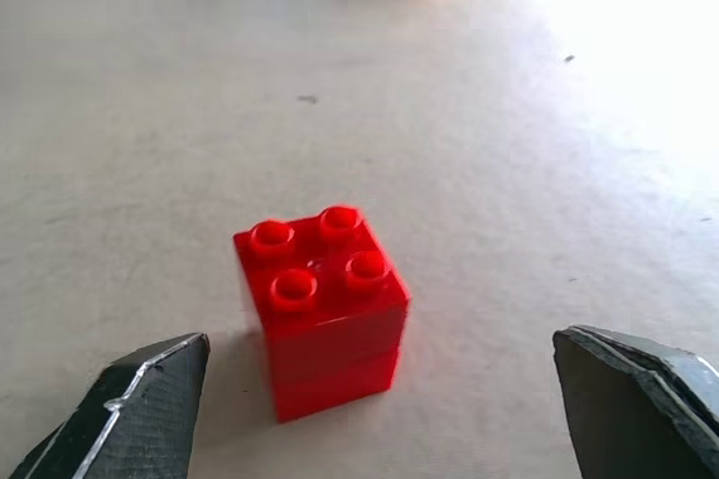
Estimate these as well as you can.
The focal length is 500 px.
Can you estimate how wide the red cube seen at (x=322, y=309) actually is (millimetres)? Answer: About 31mm.
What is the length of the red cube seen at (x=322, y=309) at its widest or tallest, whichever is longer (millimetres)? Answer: About 46mm.
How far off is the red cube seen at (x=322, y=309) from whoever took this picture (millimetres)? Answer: About 100mm.
